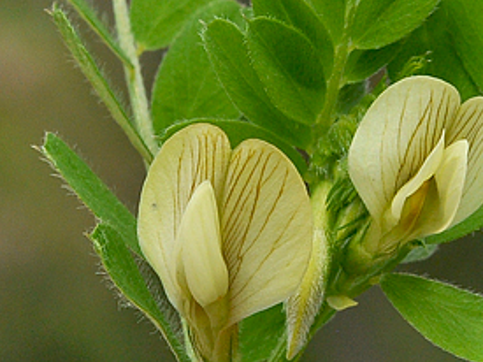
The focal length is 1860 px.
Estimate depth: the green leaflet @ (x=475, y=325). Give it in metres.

0.178

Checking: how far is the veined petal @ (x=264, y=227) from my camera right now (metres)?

0.156

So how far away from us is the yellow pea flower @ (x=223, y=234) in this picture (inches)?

6.2

